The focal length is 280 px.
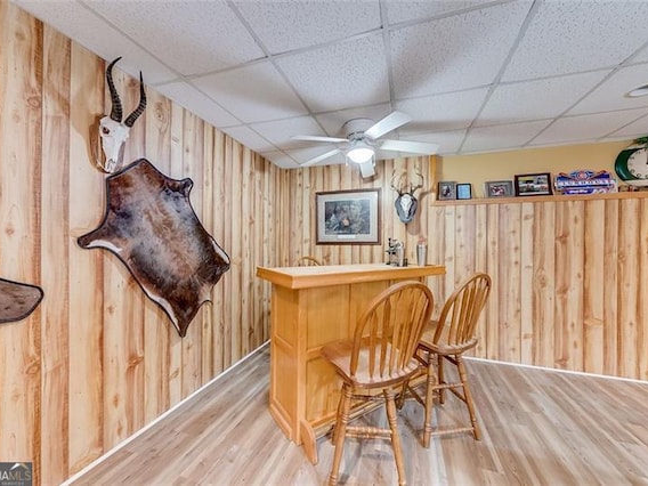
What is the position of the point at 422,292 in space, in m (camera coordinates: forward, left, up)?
(1.47, -0.51, -0.26)

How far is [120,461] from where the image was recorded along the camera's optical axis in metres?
1.68

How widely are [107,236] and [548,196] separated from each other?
389cm

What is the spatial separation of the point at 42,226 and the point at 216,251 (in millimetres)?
1208

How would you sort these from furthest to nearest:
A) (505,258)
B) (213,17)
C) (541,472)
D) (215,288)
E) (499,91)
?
(505,258)
(215,288)
(499,91)
(541,472)
(213,17)

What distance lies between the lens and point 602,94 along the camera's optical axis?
2.02 meters

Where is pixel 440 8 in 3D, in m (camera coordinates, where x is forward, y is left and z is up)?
(1.29, -0.54, 1.07)

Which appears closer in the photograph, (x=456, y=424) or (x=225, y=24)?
(x=225, y=24)

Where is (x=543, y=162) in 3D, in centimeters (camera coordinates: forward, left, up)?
(315, -247, 90)

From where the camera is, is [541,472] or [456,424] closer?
[541,472]

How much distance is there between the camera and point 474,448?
5.86ft

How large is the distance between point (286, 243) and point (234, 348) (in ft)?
5.41

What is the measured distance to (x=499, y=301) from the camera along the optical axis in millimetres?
3157

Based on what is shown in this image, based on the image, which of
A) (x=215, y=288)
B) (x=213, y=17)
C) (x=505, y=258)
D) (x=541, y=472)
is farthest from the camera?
(x=505, y=258)

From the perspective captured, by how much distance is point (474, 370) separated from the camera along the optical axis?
295 centimetres

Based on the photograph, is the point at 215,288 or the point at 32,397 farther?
the point at 215,288

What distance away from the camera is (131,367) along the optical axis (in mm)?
1864

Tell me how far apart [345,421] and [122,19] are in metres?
2.32

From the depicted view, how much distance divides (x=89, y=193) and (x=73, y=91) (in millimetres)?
542

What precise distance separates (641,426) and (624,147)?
2599 mm

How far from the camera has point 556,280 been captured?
2969 mm

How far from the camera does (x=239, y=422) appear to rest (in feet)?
6.75

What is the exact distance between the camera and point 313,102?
2149 millimetres
